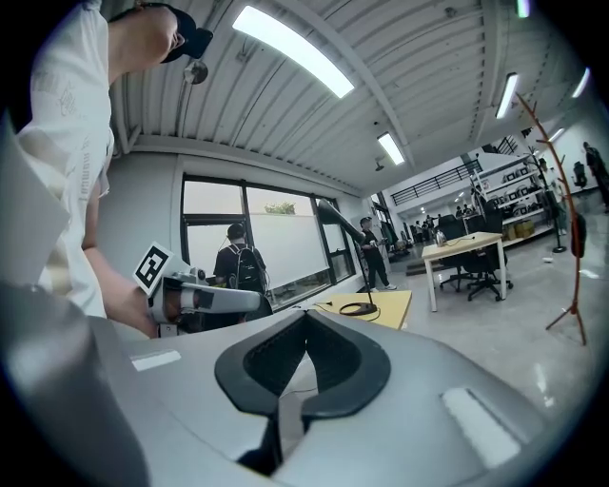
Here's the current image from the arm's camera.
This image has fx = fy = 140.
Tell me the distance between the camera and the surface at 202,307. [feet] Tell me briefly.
0.5 feet or so.

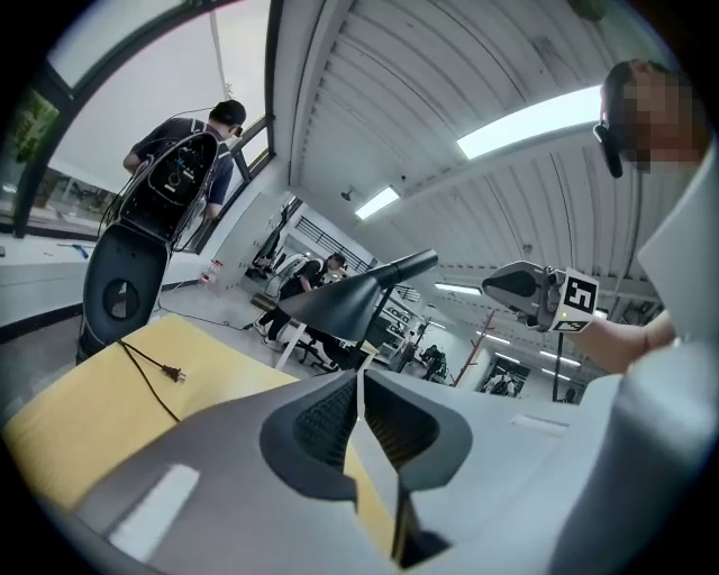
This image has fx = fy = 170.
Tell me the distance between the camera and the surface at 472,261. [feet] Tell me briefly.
9.1 feet or so.

